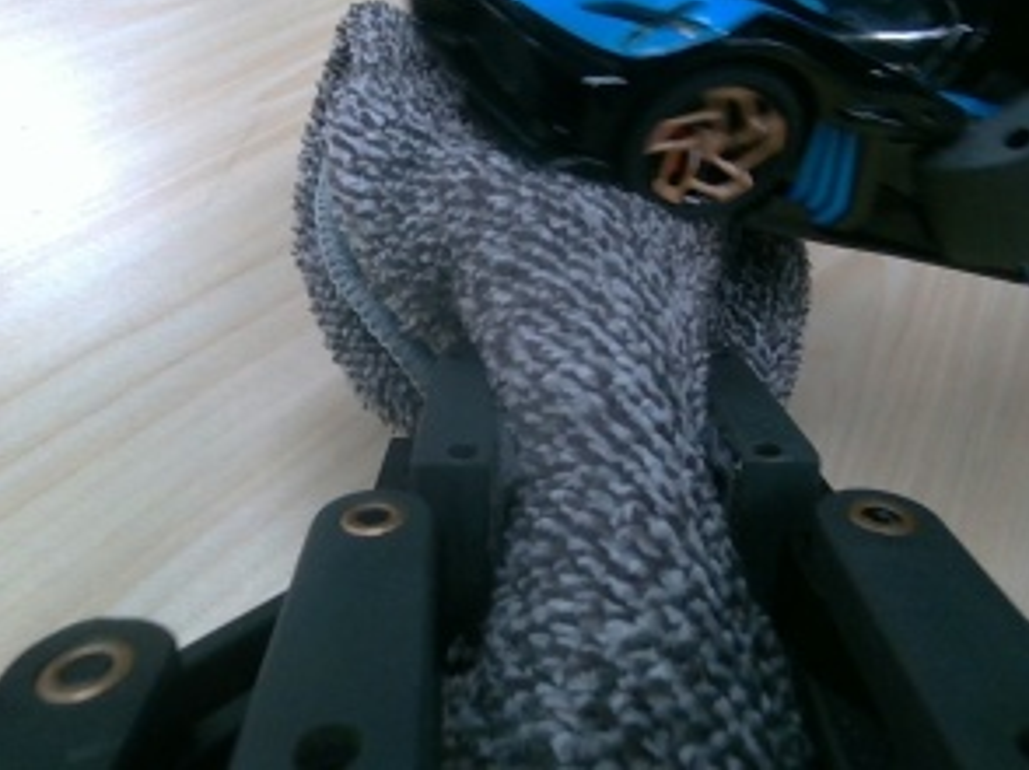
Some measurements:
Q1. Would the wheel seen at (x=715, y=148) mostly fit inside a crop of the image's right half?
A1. Yes.

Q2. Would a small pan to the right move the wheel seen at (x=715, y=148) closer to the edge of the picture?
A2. No.

